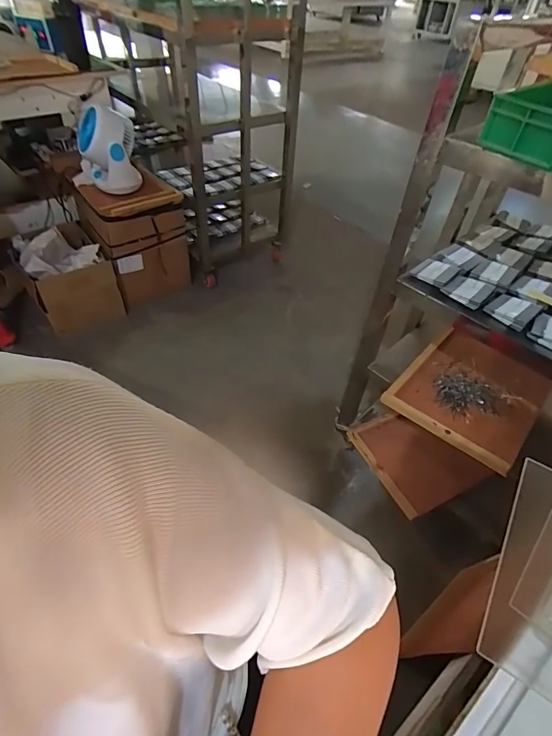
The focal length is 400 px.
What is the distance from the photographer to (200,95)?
185.9 centimetres

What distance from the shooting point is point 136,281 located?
1.706m

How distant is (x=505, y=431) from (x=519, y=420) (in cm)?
7.4

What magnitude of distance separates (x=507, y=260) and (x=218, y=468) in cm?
93.7

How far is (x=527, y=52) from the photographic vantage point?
712mm

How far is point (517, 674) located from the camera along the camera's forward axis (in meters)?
0.300

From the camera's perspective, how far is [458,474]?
1078 millimetres

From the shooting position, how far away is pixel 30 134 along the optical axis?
1.963 meters

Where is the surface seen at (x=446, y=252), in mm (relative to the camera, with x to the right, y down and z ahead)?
(381, -259, 900)

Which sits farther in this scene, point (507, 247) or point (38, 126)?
point (38, 126)

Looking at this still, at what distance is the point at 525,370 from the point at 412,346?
0.284 m

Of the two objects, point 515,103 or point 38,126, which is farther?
point 38,126

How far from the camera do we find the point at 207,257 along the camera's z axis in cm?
182.2

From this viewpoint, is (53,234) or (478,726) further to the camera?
(53,234)

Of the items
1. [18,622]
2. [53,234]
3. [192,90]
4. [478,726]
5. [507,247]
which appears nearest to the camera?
[18,622]

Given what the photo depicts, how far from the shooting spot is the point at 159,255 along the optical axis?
1709mm

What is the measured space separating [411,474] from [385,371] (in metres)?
0.329

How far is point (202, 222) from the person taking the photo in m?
1.734

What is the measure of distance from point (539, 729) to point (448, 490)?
32.57 inches

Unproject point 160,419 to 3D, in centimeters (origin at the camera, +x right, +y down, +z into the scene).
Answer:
(-5.4, 2.4, 18.7)

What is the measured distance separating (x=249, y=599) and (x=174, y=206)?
165.4 cm

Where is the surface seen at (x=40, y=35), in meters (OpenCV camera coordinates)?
(-1.010, -1.428, 1.727)

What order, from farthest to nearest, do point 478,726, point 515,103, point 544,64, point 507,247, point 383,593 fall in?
point 507,247 > point 544,64 > point 515,103 > point 478,726 > point 383,593
